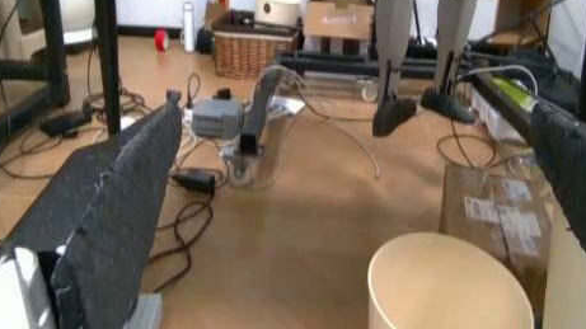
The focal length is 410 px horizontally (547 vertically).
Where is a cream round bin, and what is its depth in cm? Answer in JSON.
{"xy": [444, 322], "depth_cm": 70.0}
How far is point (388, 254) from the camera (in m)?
0.670
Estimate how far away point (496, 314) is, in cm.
62.9
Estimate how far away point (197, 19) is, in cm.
273.2
